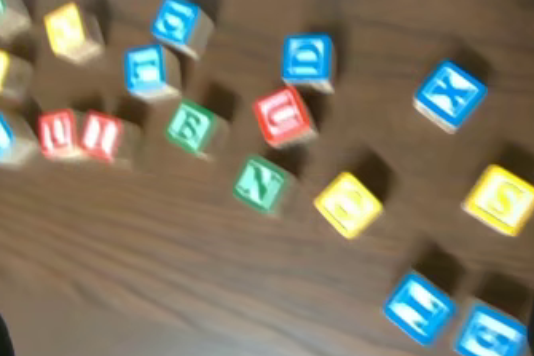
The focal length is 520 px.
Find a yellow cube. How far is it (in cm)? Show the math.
Pixel: (504, 198)
Opposite edges: (477, 184), (528, 217)
Size in pixels = √((528 - 477)² + (217 - 184)²) = 61 px
Real size ≈ 3.2 cm
Depth = focal length · real size / size in pixels = 520 · 3.2 / 61 = 27.3 cm
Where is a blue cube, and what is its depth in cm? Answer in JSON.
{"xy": [493, 334], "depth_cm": 28.4}
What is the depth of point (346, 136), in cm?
35.3
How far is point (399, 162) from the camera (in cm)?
34.1
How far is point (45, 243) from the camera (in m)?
0.414
